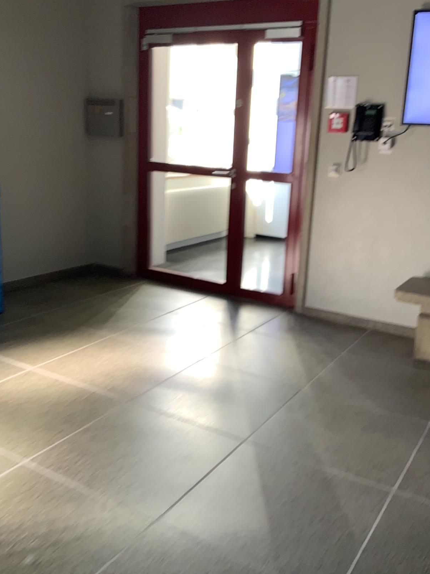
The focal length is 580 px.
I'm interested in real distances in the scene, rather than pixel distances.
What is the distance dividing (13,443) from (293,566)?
1.37 m

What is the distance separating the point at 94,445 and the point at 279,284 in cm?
261

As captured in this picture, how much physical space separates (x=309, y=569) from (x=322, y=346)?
2.14 meters

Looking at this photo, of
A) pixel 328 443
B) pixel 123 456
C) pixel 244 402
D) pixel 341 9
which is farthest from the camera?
pixel 341 9

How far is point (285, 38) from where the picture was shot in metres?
4.35

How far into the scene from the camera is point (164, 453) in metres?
2.57

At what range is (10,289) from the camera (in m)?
4.84

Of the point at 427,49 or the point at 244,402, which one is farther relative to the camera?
the point at 427,49

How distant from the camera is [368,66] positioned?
3963 millimetres

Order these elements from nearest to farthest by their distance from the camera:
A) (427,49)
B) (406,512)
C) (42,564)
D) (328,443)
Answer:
(42,564)
(406,512)
(328,443)
(427,49)

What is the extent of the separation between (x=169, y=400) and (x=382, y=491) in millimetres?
1196

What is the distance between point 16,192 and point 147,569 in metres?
3.71

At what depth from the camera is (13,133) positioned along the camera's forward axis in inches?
188

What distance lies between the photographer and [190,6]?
4658 millimetres

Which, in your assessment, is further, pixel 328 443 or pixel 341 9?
pixel 341 9

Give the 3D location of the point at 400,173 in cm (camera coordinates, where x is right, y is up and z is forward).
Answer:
(130, 79, 401)

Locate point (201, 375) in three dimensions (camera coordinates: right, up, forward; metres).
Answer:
(-0.08, -0.52, 3.40)

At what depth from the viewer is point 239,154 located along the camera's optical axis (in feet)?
15.4

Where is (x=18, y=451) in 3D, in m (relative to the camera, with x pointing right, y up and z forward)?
(-0.86, -0.72, 2.56)

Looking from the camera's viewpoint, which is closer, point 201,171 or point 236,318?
point 236,318

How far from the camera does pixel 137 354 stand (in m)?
3.68

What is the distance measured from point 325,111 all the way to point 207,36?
4.09 ft

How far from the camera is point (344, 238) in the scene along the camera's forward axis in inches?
170
